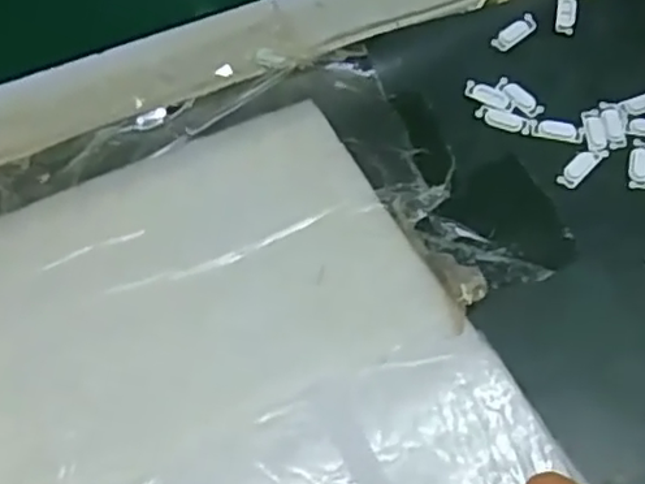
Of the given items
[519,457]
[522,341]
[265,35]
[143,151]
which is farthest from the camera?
[265,35]

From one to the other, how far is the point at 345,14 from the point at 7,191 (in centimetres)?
16.2

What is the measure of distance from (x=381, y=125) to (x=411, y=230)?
0.176 ft

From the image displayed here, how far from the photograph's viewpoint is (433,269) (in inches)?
11.32

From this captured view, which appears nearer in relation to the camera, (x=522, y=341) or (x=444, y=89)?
(x=522, y=341)

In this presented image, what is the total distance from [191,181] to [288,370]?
0.287 feet

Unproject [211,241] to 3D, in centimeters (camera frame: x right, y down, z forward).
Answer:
(-4.2, 0.0, 29.6)

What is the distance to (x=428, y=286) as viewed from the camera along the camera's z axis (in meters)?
0.284

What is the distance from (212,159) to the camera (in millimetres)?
314

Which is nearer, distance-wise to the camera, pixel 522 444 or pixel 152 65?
pixel 522 444

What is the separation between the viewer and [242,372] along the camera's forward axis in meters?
0.271

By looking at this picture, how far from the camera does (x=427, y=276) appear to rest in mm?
286

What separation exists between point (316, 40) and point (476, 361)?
0.164m

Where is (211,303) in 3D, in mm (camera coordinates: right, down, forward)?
(-40, 23, 283)

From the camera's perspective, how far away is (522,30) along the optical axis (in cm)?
34.9

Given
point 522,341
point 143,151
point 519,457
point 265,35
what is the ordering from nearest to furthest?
point 519,457
point 522,341
point 143,151
point 265,35

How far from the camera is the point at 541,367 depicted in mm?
282

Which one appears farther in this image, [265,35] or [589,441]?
[265,35]

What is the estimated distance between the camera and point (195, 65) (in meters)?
0.337

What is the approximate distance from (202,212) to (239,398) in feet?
0.249

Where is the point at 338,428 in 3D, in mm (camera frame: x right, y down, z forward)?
(6, 64, 263)

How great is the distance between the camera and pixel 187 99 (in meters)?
0.327

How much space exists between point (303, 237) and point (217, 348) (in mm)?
54
